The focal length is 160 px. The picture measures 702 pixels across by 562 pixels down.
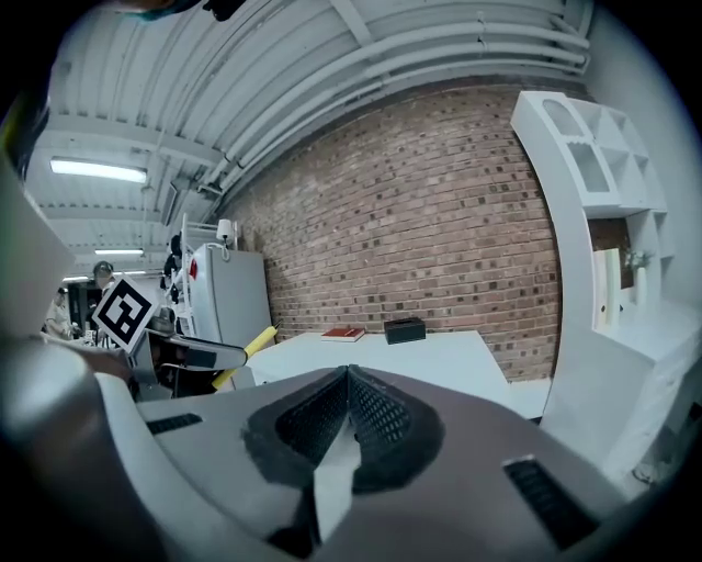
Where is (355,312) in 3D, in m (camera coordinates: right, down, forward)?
(0.032, 0.192, 1.096)

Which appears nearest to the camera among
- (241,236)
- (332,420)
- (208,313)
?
(332,420)

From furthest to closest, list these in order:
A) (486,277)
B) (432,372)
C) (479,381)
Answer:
(486,277) > (432,372) > (479,381)

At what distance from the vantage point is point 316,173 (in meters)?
1.160

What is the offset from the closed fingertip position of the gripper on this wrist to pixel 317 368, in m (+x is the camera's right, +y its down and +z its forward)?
(-0.140, 0.319, 0.569)

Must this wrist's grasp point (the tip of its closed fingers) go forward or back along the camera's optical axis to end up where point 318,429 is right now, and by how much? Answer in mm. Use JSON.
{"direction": "back", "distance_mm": 34}

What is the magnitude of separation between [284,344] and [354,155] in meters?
1.419

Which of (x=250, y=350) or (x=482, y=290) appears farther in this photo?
(x=482, y=290)

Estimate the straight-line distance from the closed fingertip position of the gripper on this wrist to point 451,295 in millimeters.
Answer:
923

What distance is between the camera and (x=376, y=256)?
1.008 meters

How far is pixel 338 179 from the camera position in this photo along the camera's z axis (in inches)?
42.63

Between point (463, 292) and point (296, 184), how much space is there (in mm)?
1464

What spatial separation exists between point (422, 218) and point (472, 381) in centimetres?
82.6

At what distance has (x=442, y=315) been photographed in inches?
33.96

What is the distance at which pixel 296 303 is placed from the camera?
1316mm

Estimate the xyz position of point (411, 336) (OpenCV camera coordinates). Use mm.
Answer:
(314, 273, 806)

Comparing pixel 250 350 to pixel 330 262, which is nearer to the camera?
pixel 250 350

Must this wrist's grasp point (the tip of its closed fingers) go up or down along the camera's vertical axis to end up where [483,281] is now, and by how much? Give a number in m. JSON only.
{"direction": "up", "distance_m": 0.064}

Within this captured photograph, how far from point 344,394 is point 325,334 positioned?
100.0cm

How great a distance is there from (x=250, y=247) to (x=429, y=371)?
5.979 ft

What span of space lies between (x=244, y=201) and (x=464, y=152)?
211.2 cm

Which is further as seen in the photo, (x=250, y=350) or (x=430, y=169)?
(x=430, y=169)

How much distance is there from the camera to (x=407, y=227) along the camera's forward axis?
3.010 ft

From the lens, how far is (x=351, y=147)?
1022 mm

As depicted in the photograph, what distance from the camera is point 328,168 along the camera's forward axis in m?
1.113

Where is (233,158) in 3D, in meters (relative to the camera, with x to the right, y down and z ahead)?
(-1.175, -1.246, 1.210)

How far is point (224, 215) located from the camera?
1834 millimetres
